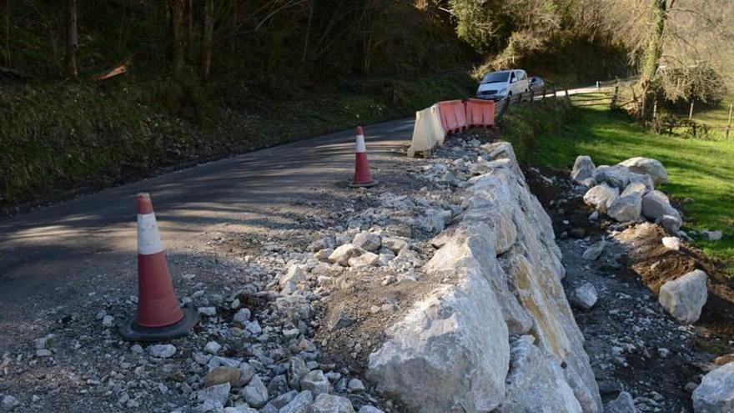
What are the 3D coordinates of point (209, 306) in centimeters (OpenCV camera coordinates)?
(-116, 74, 447)

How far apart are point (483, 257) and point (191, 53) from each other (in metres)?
16.2

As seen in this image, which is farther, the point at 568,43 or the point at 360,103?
the point at 568,43

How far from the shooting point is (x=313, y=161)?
11797 millimetres

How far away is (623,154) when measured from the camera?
2095 centimetres

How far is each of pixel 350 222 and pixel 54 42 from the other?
9889mm

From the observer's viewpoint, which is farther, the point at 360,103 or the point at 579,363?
the point at 360,103

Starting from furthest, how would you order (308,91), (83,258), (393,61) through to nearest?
1. (393,61)
2. (308,91)
3. (83,258)

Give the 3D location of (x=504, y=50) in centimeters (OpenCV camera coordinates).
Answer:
(890, -1012, 3934)

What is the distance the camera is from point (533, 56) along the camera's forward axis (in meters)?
40.8

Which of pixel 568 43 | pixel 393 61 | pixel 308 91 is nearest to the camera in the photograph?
pixel 308 91

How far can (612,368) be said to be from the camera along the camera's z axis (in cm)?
784

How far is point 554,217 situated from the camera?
14211 mm

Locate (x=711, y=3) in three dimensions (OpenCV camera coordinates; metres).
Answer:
(15.62, -9.18, 27.47)

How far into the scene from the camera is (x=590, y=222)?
44.5 feet

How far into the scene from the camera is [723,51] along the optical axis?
27.8 m

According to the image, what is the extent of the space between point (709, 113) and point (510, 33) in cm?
1335

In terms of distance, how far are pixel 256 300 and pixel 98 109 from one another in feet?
32.0

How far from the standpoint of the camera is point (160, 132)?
14.2 meters

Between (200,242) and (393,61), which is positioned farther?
(393,61)

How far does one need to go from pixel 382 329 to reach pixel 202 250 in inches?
94.7

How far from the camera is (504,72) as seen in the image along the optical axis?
30156mm

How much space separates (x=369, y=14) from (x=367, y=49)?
71.9 inches
